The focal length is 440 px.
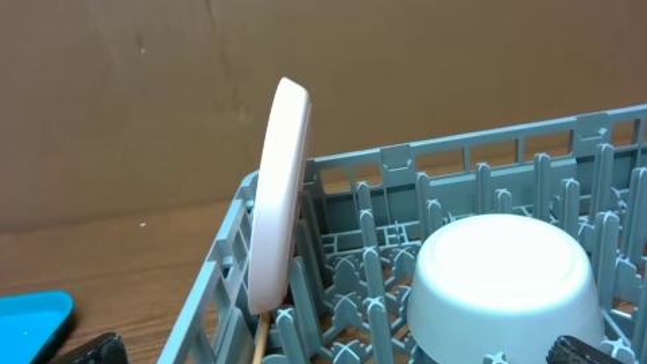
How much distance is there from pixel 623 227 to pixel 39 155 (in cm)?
72.0

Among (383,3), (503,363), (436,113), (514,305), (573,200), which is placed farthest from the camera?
(436,113)

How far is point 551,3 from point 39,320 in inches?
26.85

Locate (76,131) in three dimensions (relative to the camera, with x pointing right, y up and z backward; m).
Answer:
(-0.343, 0.070, -0.617)

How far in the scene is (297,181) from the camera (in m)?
0.27

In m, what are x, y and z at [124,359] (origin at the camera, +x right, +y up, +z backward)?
(-0.043, -0.039, -0.095)

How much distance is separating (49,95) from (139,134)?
12.4cm

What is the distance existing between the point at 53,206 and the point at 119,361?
68.6cm

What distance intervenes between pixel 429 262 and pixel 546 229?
0.251 feet

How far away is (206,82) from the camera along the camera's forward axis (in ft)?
1.90

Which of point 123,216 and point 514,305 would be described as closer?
point 514,305

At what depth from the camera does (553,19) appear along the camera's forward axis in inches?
21.20

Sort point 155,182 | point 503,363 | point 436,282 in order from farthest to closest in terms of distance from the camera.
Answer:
point 155,182, point 436,282, point 503,363

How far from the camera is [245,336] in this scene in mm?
315

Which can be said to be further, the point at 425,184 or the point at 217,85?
the point at 217,85

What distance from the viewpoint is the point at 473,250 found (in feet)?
0.85

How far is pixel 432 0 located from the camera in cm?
53.2

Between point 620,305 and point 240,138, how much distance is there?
0.47 meters

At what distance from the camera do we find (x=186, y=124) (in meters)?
0.61

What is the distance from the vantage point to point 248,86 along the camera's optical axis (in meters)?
0.58

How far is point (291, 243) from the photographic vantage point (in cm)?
27.6

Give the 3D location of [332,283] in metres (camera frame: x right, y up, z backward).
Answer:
(0.009, -0.095, -0.404)

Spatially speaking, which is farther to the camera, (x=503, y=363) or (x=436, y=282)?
(x=436, y=282)
